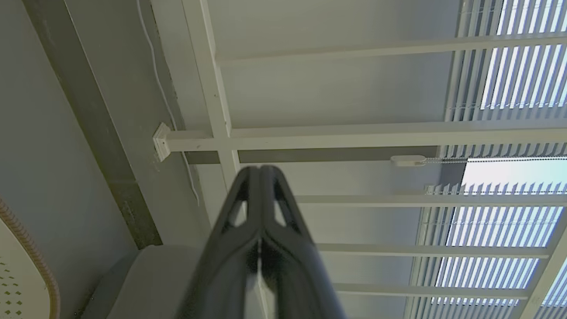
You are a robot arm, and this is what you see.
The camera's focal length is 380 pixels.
Say how much deeper the surface at x=218, y=105 sits than the surface at x=18, y=158. Use centimeters.
25.3 cm.
Find the depth of the surface at x=188, y=127. Use centimeters.
105.3 cm.
Is the surface at x=144, y=214 out past 35 cm from the camera?
Yes.
What's the depth to the surface at x=557, y=299 (centimeters)?
131.6 cm.
How far off is the surface at x=403, y=78 from whoever took this picture (centimeters)?
99.9 cm.
Could you estimate how far the surface at x=25, y=25 is from the camera (centimeters)?
55.5 cm.
